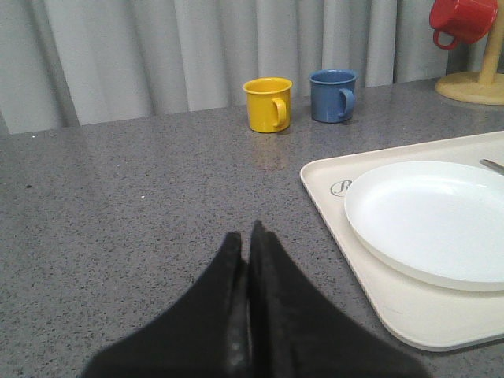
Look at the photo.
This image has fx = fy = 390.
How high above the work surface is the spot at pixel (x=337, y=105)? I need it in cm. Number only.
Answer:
3.0
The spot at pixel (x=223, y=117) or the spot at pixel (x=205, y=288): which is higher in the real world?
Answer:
spot at pixel (x=205, y=288)
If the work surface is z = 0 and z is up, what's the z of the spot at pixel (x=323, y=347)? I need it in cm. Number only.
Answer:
18.6
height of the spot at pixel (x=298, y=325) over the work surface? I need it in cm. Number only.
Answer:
18.4
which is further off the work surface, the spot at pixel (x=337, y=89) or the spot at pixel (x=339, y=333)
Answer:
spot at pixel (x=339, y=333)
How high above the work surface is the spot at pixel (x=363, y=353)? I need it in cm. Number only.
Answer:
18.6
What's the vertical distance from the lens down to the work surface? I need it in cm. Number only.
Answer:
24.2
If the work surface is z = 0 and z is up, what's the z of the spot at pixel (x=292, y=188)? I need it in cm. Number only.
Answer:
0.0
